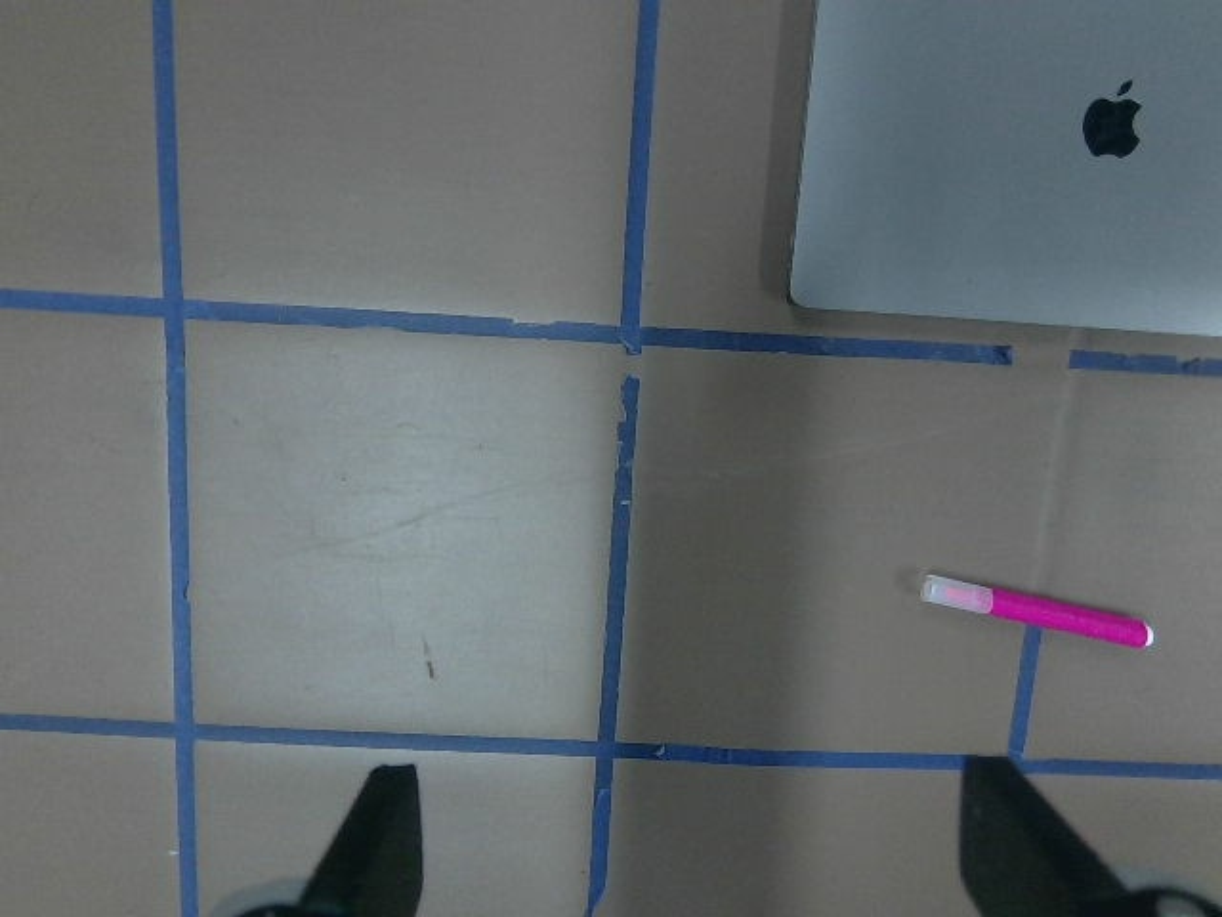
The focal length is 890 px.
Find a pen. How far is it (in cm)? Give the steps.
Location: (1035, 608)
Opposite edges: (920, 585), (1153, 637)
Size in the image = √((1153 - 920)² + (637 - 585)²) = 239 px
Actual size ≈ 13.4 cm
Depth = focal length · actual size / size in the image = 890 · 13.4 / 239 = 49.9 cm
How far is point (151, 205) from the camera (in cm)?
44.4
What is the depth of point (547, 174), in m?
0.45
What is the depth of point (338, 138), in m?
0.44
